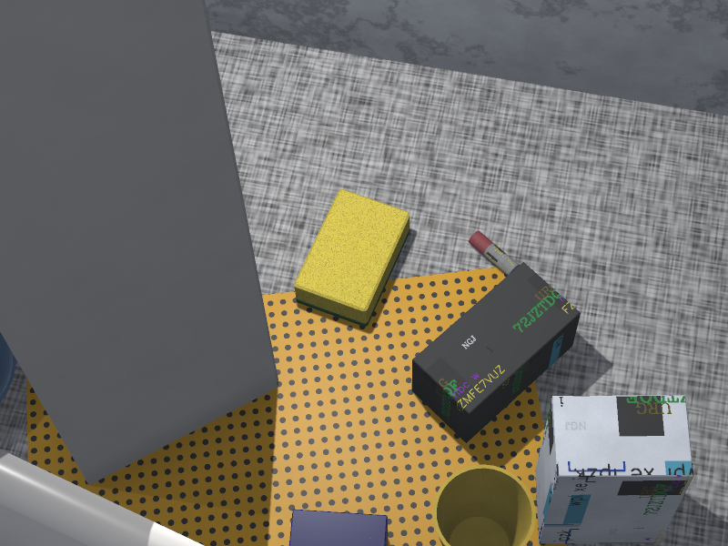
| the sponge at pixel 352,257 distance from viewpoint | 1.31 m |
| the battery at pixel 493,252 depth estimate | 1.33 m |
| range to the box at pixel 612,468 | 1.08 m |
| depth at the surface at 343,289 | 1.29 m |
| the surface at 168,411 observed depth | 1.22 m |
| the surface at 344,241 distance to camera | 1.32 m |
